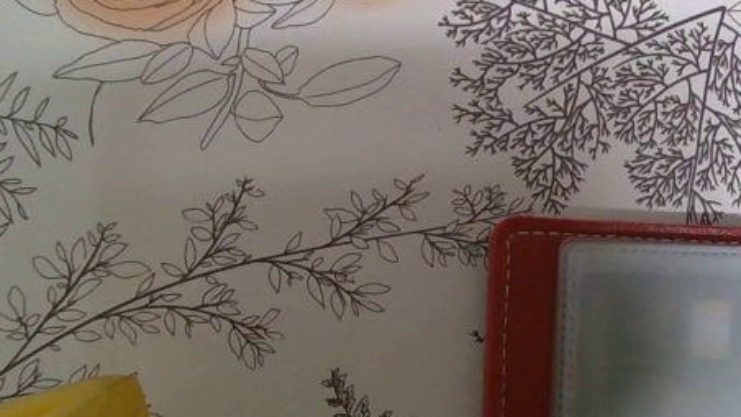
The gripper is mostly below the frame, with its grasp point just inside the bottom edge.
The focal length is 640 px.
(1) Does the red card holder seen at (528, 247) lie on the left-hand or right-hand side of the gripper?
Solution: Hmm, right.
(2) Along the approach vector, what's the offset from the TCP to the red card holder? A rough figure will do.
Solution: Close to 34 mm.
